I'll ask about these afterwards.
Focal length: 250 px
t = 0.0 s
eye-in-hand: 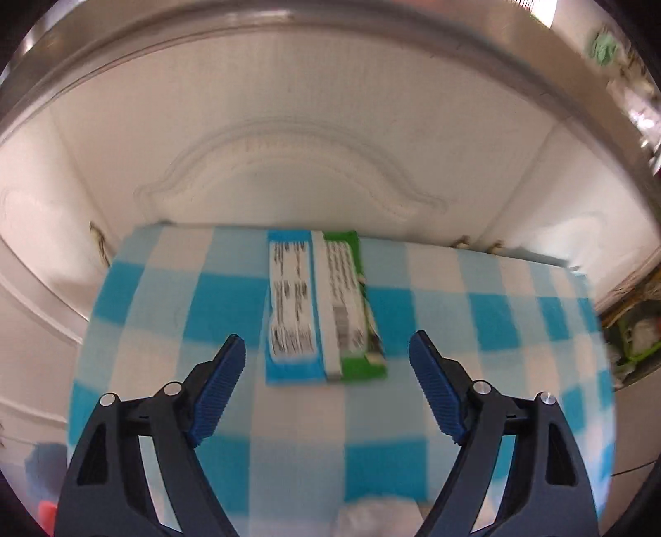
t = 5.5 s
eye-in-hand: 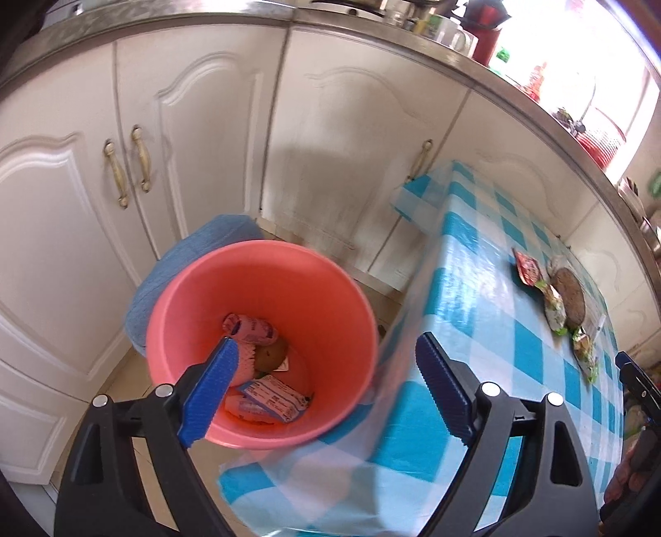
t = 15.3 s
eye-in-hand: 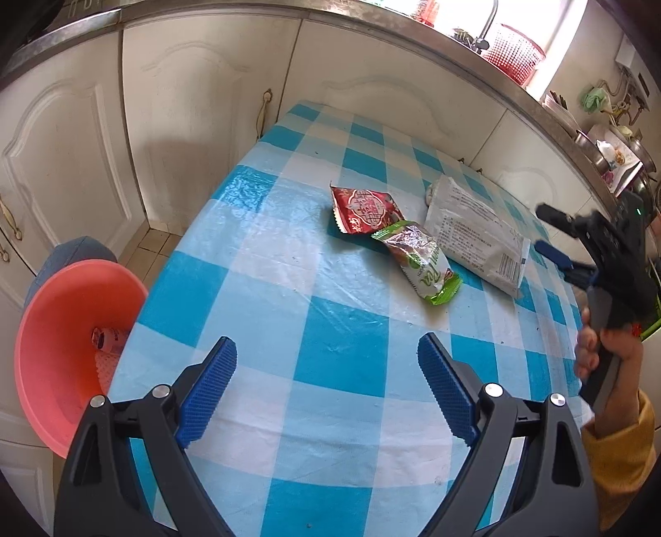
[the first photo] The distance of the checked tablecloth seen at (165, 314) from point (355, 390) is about 143 millimetres.
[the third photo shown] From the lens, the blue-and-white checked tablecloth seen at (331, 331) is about 152 millimetres away.
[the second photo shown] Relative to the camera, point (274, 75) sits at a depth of 471 millimetres.
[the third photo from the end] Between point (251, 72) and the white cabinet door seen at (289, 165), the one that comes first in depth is point (251, 72).
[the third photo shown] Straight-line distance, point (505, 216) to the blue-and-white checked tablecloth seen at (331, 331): 400 millimetres.
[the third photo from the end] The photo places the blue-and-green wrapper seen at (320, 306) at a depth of 177 millimetres.
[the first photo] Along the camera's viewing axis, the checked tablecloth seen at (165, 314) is 156 millimetres out.
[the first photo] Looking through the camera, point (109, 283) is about 160 millimetres away.
